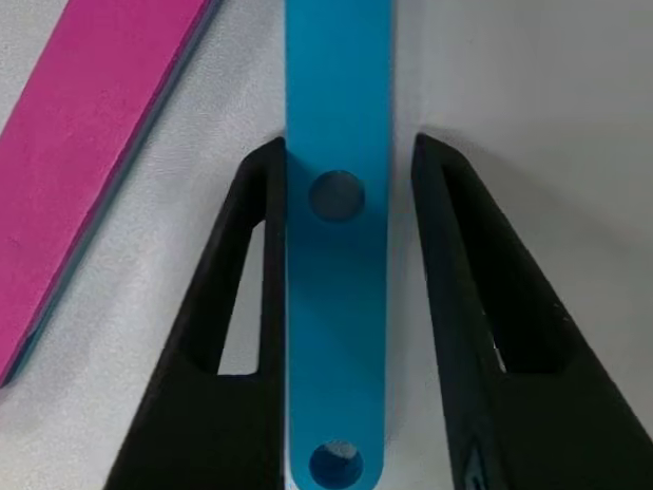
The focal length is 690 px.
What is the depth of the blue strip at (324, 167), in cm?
12.2
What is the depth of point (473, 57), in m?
0.122
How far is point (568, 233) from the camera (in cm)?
12.6
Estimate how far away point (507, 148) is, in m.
0.124
